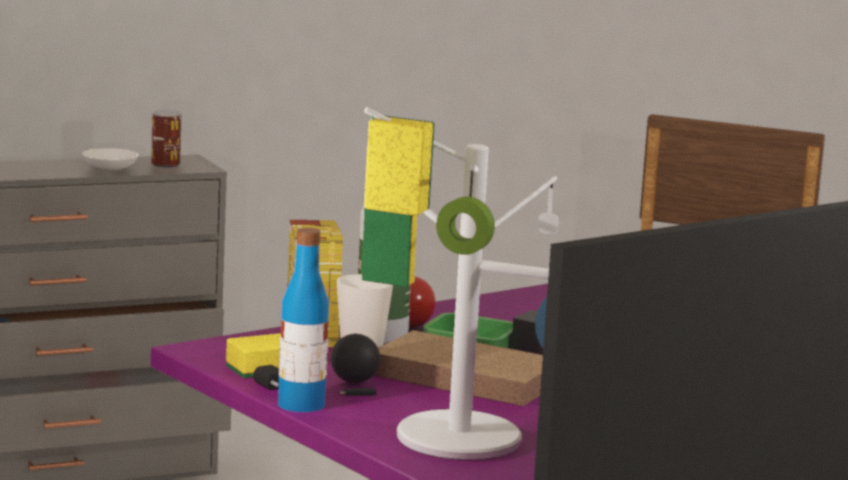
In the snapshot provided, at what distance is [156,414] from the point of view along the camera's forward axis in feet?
14.571

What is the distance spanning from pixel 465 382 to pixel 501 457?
4.00 inches

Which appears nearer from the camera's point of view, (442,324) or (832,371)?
(832,371)

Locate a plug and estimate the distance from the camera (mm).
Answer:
[267,376], 2630 mm

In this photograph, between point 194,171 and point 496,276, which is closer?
point 194,171

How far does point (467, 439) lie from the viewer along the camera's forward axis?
245.0 centimetres

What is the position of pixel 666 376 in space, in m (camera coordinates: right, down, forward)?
(0.269, 0.151, 2.230)

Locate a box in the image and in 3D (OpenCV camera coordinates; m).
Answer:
[435,362], at (0.015, 0.164, 2.687)

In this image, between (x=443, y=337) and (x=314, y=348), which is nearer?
(x=314, y=348)

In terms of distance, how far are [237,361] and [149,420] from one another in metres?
1.797

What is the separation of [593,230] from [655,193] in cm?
86.7

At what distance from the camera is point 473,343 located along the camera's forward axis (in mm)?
2450

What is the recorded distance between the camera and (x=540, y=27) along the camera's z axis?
5.466 m

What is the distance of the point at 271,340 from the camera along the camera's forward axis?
2.723 meters

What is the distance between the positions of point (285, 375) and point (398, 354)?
0.212 m

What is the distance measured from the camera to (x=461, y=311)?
8.000 feet

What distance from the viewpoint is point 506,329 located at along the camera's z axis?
2.908 m

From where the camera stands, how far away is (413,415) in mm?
2527

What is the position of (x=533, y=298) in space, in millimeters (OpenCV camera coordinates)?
(171, 92, 3152)
